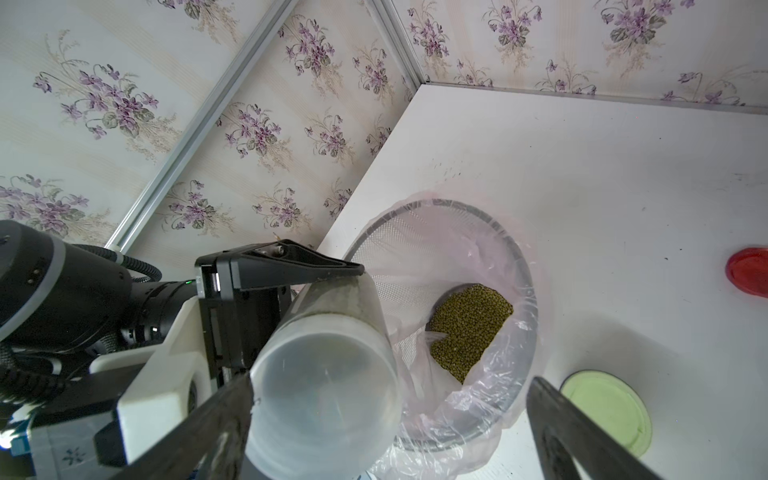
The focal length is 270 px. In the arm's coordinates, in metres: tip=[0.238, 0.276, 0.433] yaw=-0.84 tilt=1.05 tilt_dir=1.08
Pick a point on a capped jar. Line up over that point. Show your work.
Capped jar: pixel (328, 374)
Spot straight below the gripper: (488, 393)
Error right in the picture ≈ -0.027 m
Error up in the picture ≈ 0.006 m
Picture right, in the arm's axes = (cos(yaw), sin(yaw)) = (cos(-0.84), sin(-0.84)) = (0.667, -0.745)
Picture up, in the arm's axes = (-sin(yaw), cos(yaw)) = (0.745, 0.667)
Move = error right × picture right + error up × picture up = -0.027 × (0.667, -0.745) + 0.006 × (0.745, 0.667) = (-0.014, 0.024) m
Target = tip + move = (0.238, 0.276) + (-0.014, 0.024) = (0.224, 0.300) m
Length of the move = √((-0.014)² + 0.024²) = 0.028 m
Lined up before moving (within 0.02 m)? 0.028 ≥ 0.02, so no
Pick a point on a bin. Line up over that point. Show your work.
Bin: pixel (436, 202)
Spot straight below the gripper: (488, 393)
Error right in the picture ≈ -0.026 m
Error up in the picture ≈ 0.176 m
Picture right, in the arm's axes = (cos(yaw), sin(yaw)) = (cos(-0.84), sin(-0.84)) = (0.667, -0.745)
Picture up, in the arm's axes = (-sin(yaw), cos(yaw)) = (0.745, 0.667)
Move = error right × picture right + error up × picture up = -0.026 × (0.667, -0.745) + 0.176 × (0.745, 0.667) = (0.114, 0.137) m
Target = tip + move = (0.238, 0.276) + (0.114, 0.137) = (0.352, 0.413) m
Length of the move = √(0.114² + 0.137²) = 0.178 m
Lined up before moving (within 0.02 m)? 0.178 ≥ 0.02, so no
